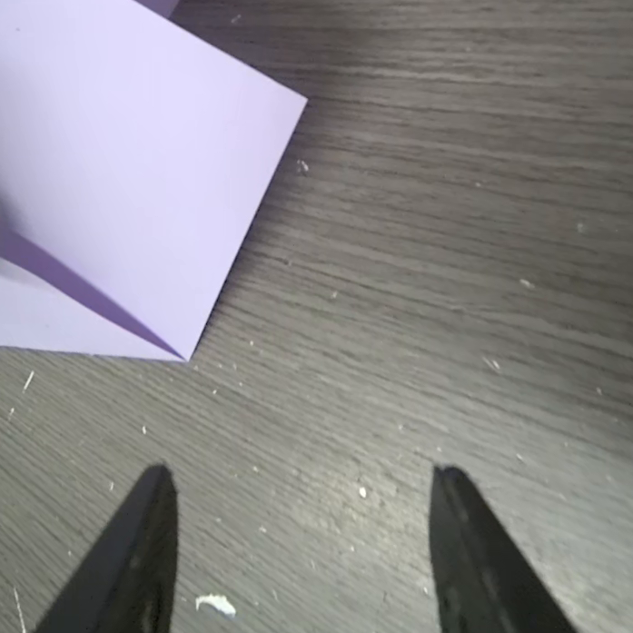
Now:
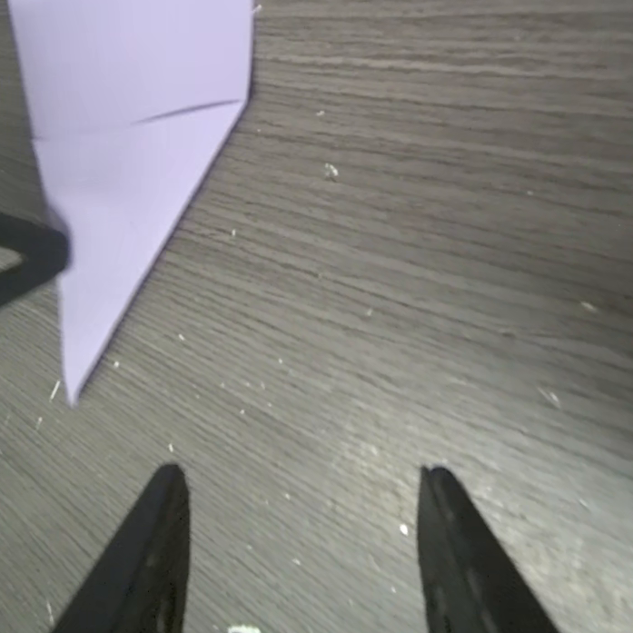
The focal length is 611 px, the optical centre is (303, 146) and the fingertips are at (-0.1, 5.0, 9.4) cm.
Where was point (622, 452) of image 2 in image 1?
[553, 410]
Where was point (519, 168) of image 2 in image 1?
[468, 163]
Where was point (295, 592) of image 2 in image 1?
[261, 558]
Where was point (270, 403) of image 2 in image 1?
[241, 383]
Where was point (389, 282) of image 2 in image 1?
[352, 267]
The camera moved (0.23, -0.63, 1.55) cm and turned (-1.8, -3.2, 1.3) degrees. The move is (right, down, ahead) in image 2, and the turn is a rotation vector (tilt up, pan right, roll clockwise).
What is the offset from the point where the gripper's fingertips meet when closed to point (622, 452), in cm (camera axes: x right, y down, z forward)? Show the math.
Match in image 1: (553, 410)
Lens distortion: small
Without the rotation = (553, 410) rotated by (1.8, 3.2, -1.3) degrees = (596, 388)
Shift in y = 388 - 452 = -64 px
Pixels from centre = 388 - 146 = 242 px
Depth = (focal length * move down - pixels from centre * move ahead) / shift = (611 * (-0.63) - 242 * 1.55) / (-64) = (-384.93 - 375.1) / (-64) = -760.03 / (-64) = 11.9 cm
Right of the camera ~ 6.3 cm
Down from the camera ~ 5.6 cm
Offset = (right, down, depth) - fingertips = (6.3, 5.6, 11.9) - (-0.1, 5.0, 9.4) = (6.4, 0.6, 2.5) cm
Between the fingers? no
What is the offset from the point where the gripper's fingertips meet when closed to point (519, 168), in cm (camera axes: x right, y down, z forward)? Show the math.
Match in image 1: (468, 163)
Lens distortion: small
Without the rotation = (468, 163) rotated by (1.8, 3.2, -1.3) degrees = (505, 140)
Shift in y = 140 - 168 = -28 px
Pixels from centre = 140 - 146 = -6 px
Depth = (focal length * move down - pixels from centre * move ahead) / shift = (611 * (-0.63) - (-6) * 1.55) / (-28) = (-384.93 - (-9.3)) / (-28) = -375.63 / (-28) = 13.4 cm
Right of the camera = (x - centre x) * depth / focal length = (519 - 303) * 13.4 / 611 = 4.7 cm
Down from the camera = (y - centre y) * depth / focal length = (168 - 146) * 13.4 / 611 = 0.5 cm
Offset = (right, down, depth) - fingertips = (4.7, 0.5, 13.4) - (-0.1, 5.0, 9.4) = (4.8, -4.5, 4.0) cm
Between the fingers? no
